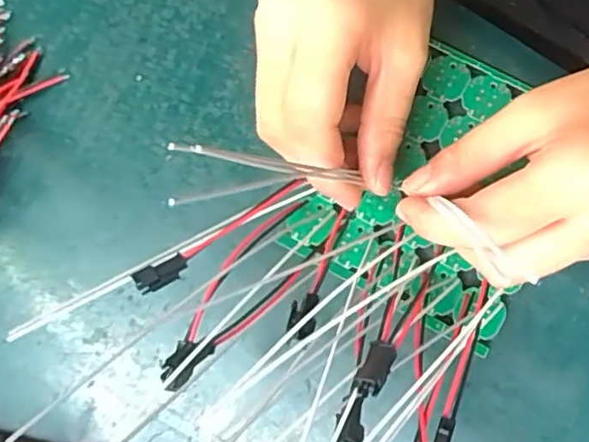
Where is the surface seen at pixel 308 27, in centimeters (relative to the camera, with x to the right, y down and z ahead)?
(0.7, -7.1, 22.6)

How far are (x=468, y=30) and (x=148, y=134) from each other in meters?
0.167

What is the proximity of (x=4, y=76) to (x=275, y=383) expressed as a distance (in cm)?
20.4

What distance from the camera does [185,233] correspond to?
1.041ft

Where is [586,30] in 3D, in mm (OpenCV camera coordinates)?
(188, -124, 358)

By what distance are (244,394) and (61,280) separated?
103mm

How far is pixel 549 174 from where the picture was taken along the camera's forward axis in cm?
19.0

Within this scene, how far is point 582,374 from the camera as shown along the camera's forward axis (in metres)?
0.254

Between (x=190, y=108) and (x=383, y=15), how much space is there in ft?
0.422

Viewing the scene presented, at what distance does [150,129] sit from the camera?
0.332 m

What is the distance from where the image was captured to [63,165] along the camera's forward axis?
0.343 metres

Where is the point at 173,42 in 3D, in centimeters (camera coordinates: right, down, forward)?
(-5.7, -9.2, 33.6)

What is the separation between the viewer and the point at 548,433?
10.05 inches

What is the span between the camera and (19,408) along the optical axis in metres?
0.327

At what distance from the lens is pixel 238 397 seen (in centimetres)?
30.1

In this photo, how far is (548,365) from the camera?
0.259m

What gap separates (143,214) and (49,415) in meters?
0.096

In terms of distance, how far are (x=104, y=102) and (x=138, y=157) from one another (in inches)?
1.37
